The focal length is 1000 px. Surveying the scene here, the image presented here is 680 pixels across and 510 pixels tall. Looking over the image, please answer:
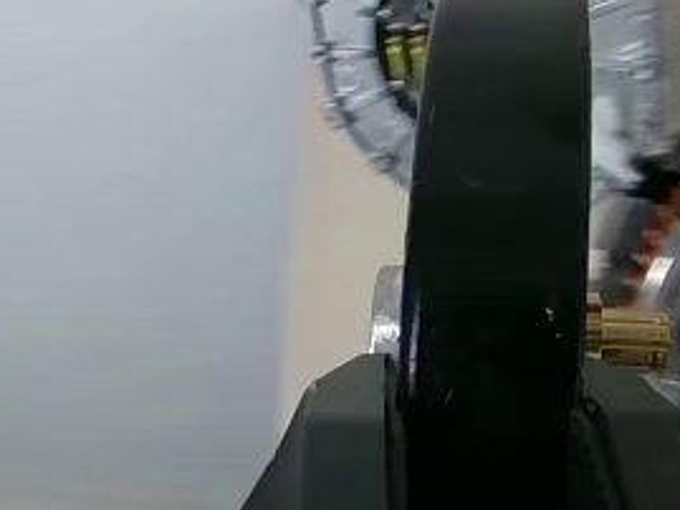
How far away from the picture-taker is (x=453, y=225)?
8.3cm

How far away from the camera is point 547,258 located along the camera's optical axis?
0.082 m

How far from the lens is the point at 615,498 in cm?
7.0

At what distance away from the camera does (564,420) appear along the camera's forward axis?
8.0 cm

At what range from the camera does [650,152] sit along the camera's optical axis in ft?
0.751

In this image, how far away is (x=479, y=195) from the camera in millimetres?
83

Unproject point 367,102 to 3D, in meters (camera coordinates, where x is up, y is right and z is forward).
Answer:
(0.040, 0.008, 0.262)

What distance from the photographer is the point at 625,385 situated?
8.3 cm

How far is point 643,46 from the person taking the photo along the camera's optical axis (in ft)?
0.717

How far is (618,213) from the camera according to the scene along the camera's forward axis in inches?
9.46
